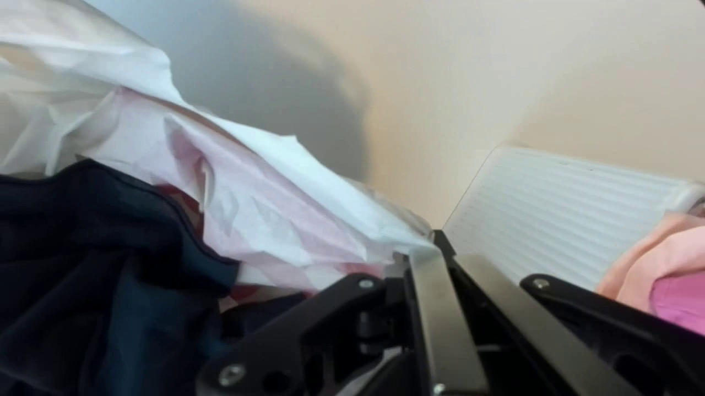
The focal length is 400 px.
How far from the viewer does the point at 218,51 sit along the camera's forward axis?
0.950ft

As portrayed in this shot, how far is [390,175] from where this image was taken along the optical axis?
33.6 cm

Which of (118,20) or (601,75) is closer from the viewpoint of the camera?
(118,20)

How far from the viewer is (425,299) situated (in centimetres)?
10.4

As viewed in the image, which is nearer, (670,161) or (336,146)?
(336,146)

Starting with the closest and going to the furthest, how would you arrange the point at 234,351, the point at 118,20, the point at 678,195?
the point at 234,351 → the point at 678,195 → the point at 118,20

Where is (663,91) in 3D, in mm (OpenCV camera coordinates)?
(285, -101, 373)

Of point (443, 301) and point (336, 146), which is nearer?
point (443, 301)

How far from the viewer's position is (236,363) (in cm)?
8.5

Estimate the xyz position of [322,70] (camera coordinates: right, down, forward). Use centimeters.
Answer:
(-2.4, -9.9, 30.8)

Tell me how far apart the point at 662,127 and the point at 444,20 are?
240 mm

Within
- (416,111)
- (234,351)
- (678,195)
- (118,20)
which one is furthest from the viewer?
(416,111)

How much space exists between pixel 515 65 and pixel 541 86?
0.102 ft

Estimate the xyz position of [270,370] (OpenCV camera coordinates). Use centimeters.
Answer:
(-1.7, 3.5, 8.3)

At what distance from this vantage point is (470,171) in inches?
13.82

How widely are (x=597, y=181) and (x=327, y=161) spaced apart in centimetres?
18.6

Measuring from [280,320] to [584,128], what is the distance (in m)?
0.361

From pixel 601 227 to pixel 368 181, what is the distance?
0.170m

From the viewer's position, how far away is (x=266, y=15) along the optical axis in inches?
11.44

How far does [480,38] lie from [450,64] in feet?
0.104

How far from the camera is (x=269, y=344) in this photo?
91mm

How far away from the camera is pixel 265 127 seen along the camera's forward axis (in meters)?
0.308

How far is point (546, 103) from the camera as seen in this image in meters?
0.352
